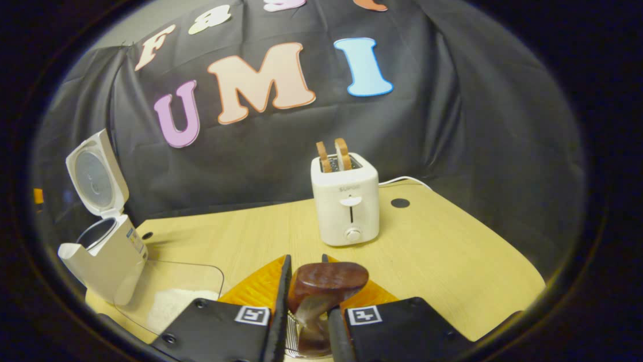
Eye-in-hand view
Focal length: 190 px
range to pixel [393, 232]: 37.9 centimetres
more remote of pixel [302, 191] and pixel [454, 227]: Pixel [302, 191]
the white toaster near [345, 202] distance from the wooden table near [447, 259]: 24.3 centimetres
